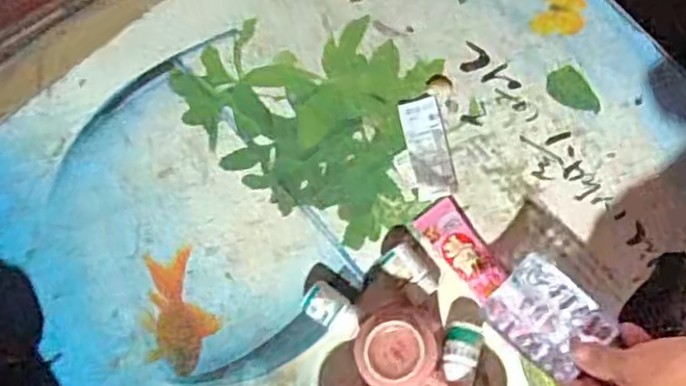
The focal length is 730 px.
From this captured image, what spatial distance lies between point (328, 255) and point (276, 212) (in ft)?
0.18

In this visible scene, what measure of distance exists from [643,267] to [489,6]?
251mm

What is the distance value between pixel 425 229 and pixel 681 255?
20.1cm

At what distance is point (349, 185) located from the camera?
0.60 metres

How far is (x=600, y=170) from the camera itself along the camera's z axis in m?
0.57

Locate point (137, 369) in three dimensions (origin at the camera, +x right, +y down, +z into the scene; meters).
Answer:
(-0.158, 0.137, 0.598)

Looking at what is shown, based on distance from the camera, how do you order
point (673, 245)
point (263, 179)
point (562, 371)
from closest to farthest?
point (562, 371), point (673, 245), point (263, 179)

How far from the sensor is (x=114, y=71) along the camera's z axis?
645mm

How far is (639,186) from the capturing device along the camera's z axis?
0.56m

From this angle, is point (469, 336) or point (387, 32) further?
point (387, 32)

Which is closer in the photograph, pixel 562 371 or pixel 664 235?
pixel 562 371

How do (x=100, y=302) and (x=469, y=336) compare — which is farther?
(x=100, y=302)

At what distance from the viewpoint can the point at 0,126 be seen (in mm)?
647

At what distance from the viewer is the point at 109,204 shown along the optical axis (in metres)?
0.62

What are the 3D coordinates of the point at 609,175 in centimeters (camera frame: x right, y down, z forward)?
(21.5, -1.4, 56.7)

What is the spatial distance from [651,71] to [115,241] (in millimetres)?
460

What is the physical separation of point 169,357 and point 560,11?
1.395ft

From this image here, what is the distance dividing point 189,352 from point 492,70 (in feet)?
1.09

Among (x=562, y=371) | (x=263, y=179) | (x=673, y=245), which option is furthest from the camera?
(x=263, y=179)

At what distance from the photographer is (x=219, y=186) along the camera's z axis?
2.009 ft

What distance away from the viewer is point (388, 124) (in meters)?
0.60

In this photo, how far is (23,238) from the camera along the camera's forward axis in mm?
629

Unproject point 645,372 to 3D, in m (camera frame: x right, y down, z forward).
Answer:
(0.178, 0.106, 0.418)
